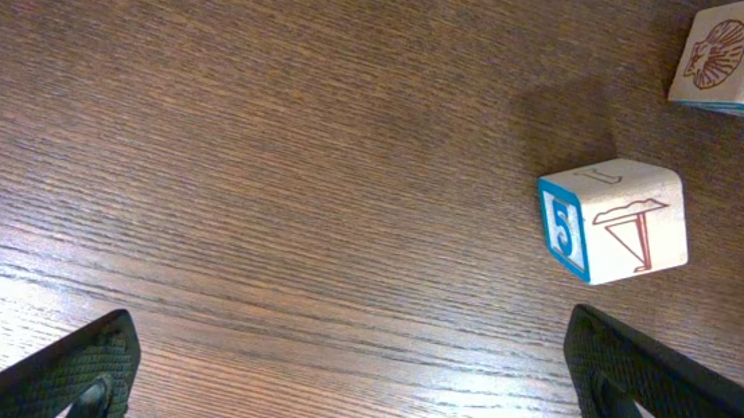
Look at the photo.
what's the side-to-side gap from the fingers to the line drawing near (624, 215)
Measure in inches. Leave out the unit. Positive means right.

+3.2

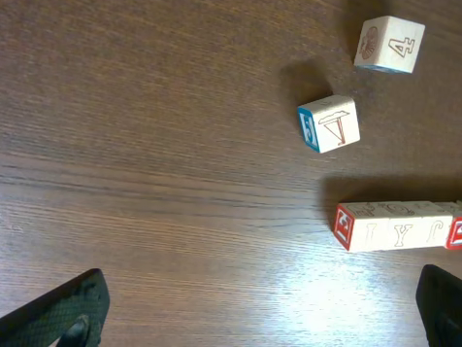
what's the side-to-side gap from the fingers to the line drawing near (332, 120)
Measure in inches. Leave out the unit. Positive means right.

+1.8

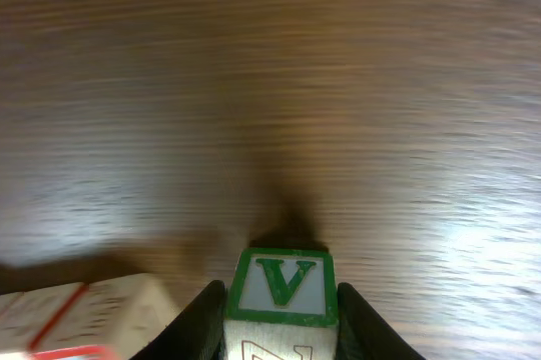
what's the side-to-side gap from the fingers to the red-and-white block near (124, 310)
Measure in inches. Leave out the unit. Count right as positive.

-2.0

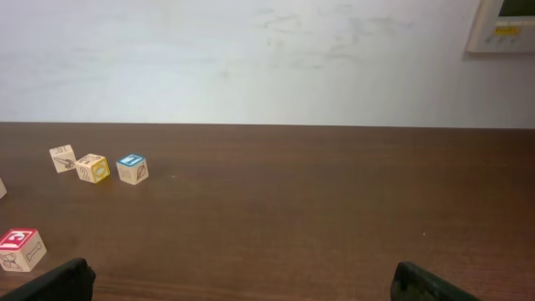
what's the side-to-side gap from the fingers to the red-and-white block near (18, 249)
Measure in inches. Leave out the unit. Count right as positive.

-8.5

